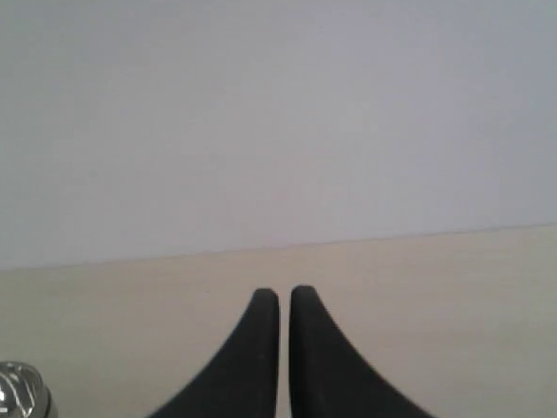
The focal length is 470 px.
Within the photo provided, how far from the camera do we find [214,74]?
64.3 centimetres

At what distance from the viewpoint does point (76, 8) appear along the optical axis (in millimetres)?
642

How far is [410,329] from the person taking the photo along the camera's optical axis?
48.8cm

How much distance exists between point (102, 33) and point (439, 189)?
0.515 meters

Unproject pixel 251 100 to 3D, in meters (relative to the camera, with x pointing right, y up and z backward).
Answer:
(-0.037, 0.151, -0.648)

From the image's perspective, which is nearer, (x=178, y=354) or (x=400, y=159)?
(x=178, y=354)

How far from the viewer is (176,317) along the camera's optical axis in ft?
1.954

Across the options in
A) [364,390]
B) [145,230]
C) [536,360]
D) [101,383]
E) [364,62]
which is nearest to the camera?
[364,390]

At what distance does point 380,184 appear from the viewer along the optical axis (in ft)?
2.173

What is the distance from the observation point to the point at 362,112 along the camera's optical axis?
629mm

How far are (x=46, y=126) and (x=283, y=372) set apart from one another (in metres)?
0.723

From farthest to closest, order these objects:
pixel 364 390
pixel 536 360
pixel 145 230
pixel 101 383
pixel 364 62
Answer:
pixel 145 230
pixel 364 62
pixel 101 383
pixel 536 360
pixel 364 390

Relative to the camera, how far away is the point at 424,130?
2.047 feet

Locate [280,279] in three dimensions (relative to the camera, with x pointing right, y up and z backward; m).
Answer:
(0.003, -0.096, -0.640)

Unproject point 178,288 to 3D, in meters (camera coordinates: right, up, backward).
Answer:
(-0.140, -0.112, -0.667)

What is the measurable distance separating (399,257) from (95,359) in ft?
1.302

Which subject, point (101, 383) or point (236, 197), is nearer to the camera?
point (101, 383)

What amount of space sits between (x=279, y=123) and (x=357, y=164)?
124 mm

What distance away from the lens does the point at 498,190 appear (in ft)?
2.089

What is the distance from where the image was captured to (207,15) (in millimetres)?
615

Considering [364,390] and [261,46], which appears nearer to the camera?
[364,390]

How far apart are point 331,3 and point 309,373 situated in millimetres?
584

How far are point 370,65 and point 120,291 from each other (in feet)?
1.553
